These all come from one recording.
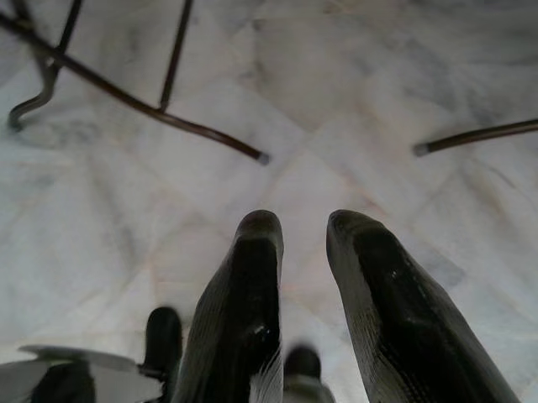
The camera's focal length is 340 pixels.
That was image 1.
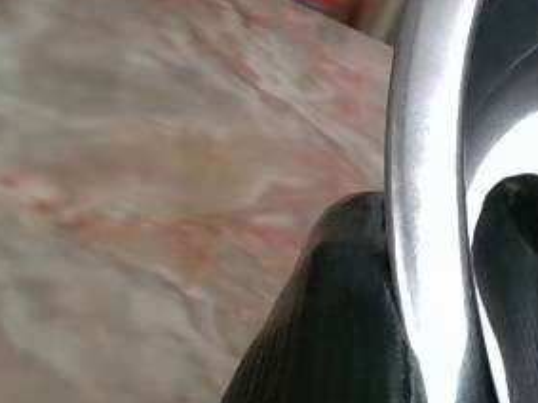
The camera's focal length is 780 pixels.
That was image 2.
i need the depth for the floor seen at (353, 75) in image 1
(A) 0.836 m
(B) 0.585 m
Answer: A
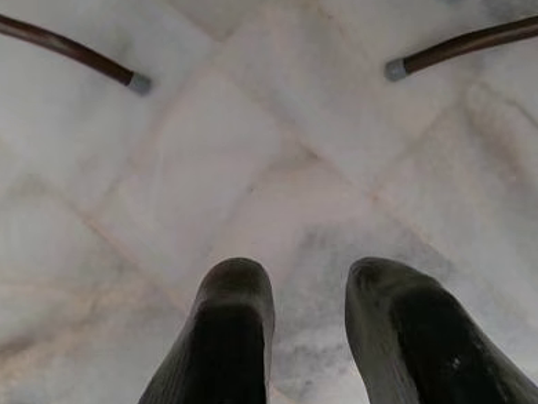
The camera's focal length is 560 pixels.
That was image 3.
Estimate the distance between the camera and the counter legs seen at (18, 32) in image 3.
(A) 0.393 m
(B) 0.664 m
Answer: B
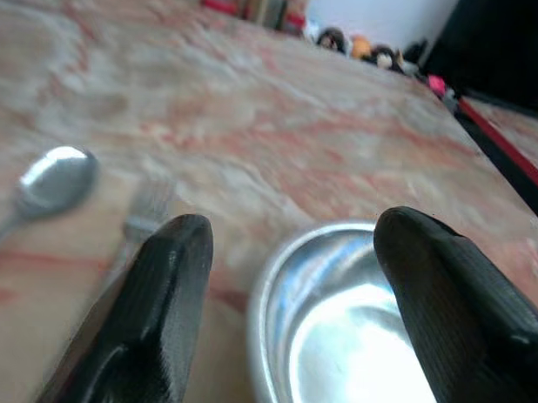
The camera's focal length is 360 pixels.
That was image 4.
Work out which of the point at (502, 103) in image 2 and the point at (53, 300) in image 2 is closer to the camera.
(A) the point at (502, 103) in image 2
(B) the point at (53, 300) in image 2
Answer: A
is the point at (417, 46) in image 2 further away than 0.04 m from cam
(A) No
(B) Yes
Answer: B
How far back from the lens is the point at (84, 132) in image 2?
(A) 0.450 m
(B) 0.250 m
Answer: A
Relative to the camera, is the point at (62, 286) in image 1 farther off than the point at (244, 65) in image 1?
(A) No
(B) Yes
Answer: A
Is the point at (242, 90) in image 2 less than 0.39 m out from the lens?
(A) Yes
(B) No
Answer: B
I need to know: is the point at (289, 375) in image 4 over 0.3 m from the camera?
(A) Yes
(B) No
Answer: B
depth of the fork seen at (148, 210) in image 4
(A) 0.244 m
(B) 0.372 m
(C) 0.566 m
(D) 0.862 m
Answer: A
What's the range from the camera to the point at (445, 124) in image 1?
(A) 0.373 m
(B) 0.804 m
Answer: B
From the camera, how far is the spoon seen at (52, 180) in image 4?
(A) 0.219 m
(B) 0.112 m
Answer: A
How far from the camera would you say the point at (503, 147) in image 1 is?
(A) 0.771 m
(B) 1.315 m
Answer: A
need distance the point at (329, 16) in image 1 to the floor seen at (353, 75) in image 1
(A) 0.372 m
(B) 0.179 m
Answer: B
